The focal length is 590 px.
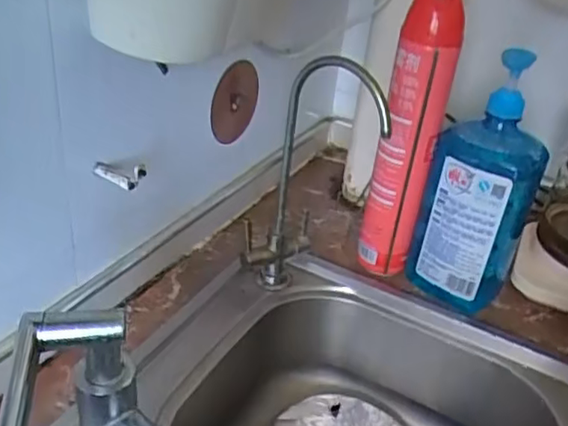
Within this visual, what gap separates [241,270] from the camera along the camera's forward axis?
0.698 meters

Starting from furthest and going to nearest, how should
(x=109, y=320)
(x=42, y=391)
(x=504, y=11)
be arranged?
(x=504, y=11), (x=42, y=391), (x=109, y=320)

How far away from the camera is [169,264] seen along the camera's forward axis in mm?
718

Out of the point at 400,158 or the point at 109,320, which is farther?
the point at 400,158

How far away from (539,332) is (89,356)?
0.510 m

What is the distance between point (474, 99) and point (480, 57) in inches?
3.73

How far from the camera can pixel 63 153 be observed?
535 mm

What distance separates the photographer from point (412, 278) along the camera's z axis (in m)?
0.772

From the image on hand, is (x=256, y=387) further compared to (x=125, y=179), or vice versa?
(x=256, y=387)

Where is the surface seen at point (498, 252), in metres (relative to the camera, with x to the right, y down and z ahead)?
(0.240, 0.044, 0.662)

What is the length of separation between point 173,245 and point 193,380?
0.185 m

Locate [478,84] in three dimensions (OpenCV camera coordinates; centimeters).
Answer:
(30.2, -20.0, 91.9)

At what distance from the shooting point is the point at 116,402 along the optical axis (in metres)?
0.431

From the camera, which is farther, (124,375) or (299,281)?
(299,281)

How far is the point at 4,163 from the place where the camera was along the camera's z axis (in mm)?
496

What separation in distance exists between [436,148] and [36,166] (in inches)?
15.83

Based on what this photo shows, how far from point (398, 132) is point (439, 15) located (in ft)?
0.411

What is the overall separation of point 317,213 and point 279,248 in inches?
6.81

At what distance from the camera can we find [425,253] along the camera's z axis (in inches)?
27.55

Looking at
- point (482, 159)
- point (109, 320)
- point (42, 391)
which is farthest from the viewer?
point (482, 159)

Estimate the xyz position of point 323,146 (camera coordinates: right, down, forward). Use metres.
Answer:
(0.067, -0.115, 1.016)

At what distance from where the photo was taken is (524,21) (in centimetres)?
88.1

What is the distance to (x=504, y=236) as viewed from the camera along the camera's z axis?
650mm
